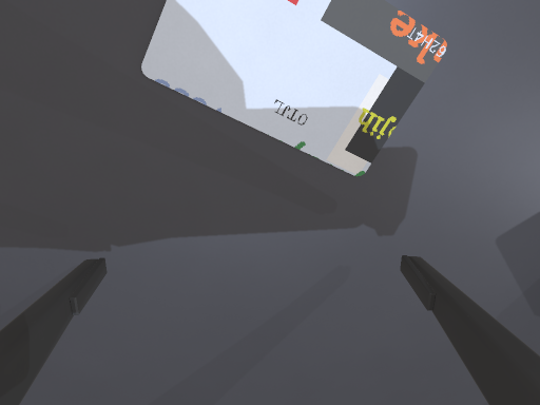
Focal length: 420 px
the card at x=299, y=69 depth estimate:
13.7 centimetres
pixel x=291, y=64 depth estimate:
13.6 centimetres
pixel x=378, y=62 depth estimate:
13.9 centimetres
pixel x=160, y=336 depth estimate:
18.5 centimetres
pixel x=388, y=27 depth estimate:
13.4 centimetres
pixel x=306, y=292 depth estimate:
18.3 centimetres
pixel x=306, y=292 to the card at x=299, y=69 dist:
9.5 centimetres
